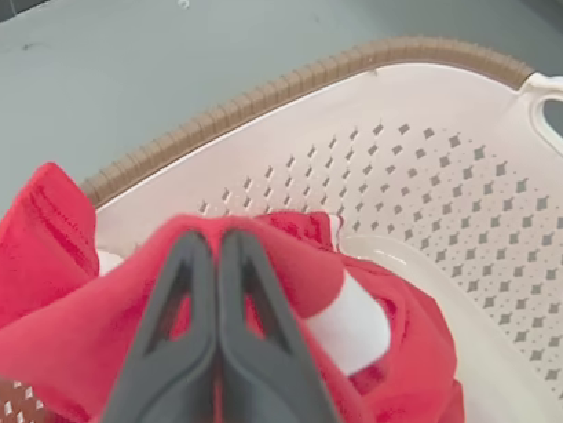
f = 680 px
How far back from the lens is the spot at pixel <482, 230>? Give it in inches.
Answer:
14.3 inches
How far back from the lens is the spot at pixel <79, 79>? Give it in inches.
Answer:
18.7 inches
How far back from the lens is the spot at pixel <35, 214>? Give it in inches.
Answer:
8.4 inches
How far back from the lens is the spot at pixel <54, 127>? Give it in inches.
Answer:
17.7 inches
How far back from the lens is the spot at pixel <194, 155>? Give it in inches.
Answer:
10.9 inches
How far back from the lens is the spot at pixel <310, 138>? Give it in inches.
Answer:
12.7 inches
